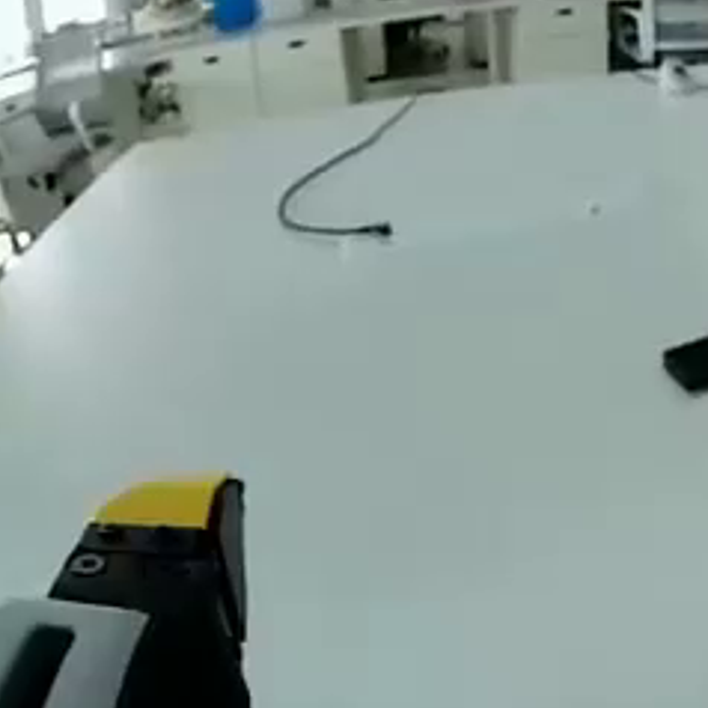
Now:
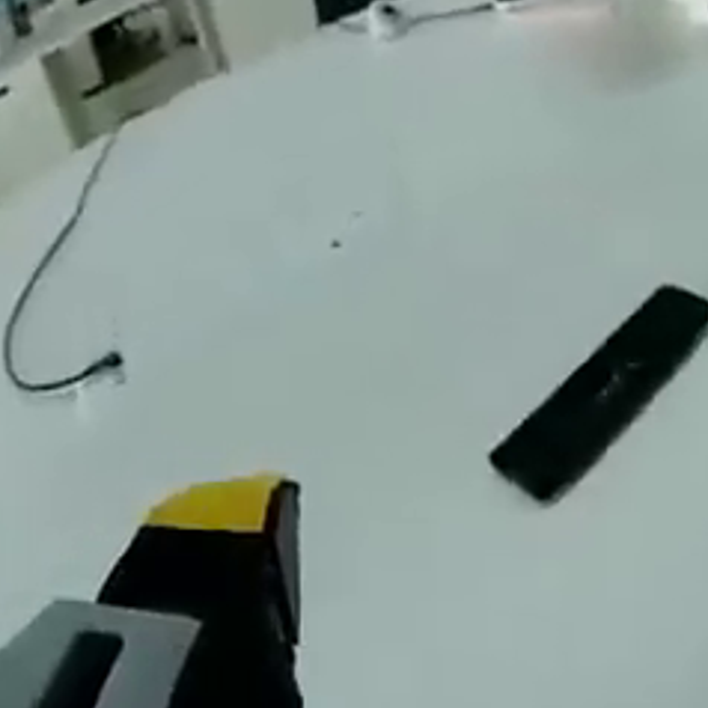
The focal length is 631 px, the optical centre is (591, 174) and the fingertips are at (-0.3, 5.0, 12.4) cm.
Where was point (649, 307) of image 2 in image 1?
out of view
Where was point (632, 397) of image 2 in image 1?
out of view
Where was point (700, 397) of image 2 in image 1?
out of view
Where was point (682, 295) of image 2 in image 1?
out of view
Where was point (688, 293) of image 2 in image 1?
out of view
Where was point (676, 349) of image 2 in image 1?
out of view
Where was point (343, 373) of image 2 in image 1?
[568, 286]
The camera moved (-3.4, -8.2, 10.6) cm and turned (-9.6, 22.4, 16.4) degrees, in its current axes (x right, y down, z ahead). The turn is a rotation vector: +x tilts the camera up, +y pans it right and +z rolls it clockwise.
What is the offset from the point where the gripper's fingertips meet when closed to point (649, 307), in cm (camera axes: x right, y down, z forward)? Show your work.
In image 1: out of view, so can't triangulate
Depth by eye ≈ 35.1 cm
Right of the camera = (x − centre x) × depth / focal length = (649 − 591) × 35.1 / 631 = 3.2 cm
Down from the camera = (y − centre y) × depth / focal length = (307 − 174) × 35.1 / 631 = 7.4 cm
Offset = (right, down, depth) − fingertips = (3.2, 7.4, 35.1) − (-0.3, 5.0, 12.4) = (3.5, 2.4, 22.7) cm
Between the fingers? no
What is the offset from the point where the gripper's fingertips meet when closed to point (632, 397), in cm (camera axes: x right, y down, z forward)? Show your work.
In image 1: out of view, so can't triangulate
Depth by eye ≈ 30.5 cm
Right of the camera ≈ 2.1 cm
Down from the camera ≈ 11.2 cm
Offset = (right, down, depth) − fingertips = (2.1, 11.2, 30.5) − (-0.3, 5.0, 12.4) = (2.4, 6.2, 18.1) cm
Between the fingers? no
